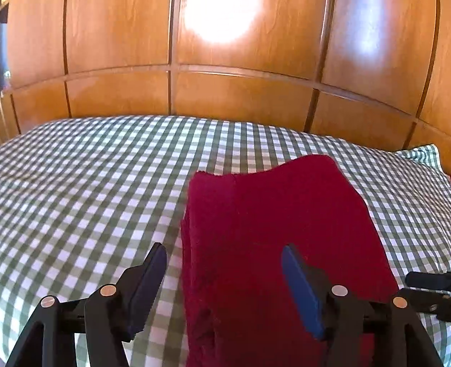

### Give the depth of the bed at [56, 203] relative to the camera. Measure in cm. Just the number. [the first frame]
27.7

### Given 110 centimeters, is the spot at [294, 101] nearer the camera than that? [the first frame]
Yes.

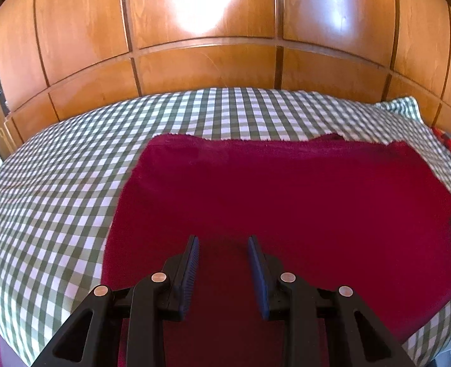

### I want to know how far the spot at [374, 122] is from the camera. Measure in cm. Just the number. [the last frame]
36.2

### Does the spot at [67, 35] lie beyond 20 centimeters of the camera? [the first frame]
Yes.

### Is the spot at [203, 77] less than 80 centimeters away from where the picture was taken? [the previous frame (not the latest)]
Yes.

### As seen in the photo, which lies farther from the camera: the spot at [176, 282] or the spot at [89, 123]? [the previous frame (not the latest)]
spot at [89, 123]

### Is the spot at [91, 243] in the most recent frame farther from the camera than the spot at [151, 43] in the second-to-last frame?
No.

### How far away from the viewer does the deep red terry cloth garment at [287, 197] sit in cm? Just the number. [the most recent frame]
19.0

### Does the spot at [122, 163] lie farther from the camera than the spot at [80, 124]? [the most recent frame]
No.

